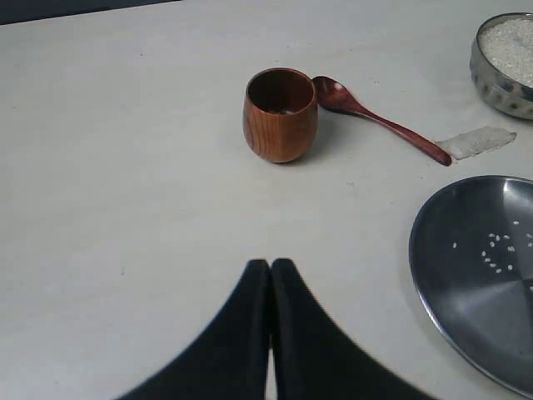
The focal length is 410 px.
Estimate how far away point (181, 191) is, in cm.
40.8
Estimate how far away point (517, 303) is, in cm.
33.9
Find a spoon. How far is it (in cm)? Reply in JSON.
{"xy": [334, 96], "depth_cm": 47.5}
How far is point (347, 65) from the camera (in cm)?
52.3
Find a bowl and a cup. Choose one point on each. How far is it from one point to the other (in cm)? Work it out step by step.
Bowl: pixel (504, 93), depth ≈ 44.6 cm
Cup: pixel (276, 139), depth ≈ 38.3 cm
Difference in the image plane ≈ 25.2 cm
Depth difference = 44.6 − 38.3 = 6.3 cm
Straight-line distance = √(difference in the image plane² + depth difference²) = √(25.2² + 6.3²) = 26.0 cm
